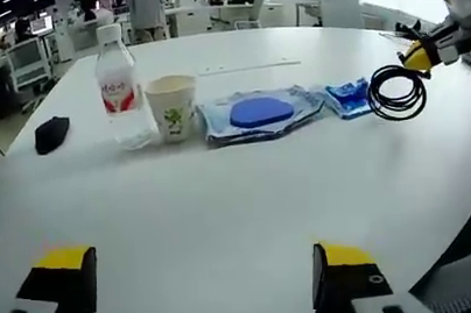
[request] Please compute the straight-line distance between the paper cup at (173, 107) and the small blue packet at (346, 95). (Unit: millimetres) Reply in plain English.
[reply] It comes to 317mm.
[request] Sanity check: how long is the paper cup at (173, 107) really? (Unit: millimetres) Reply in plain English.
[reply] It's 98mm long.
[request] open gripper how much for the paper cup at (173, 107)? (Unit: millimetres) Reply in plain English.
[reply] My estimate is 56mm.
[request] From the camera, how far is the paper cup at (173, 107)? (Unit: millimetres) Reply in plain English.
[reply] Maybe 318mm.
[request] Please compare the small blue packet at (346, 95) and the white round table at (210, 222) and say which is nearer to the camera. Reply in plain English.
[reply] Going with the white round table.
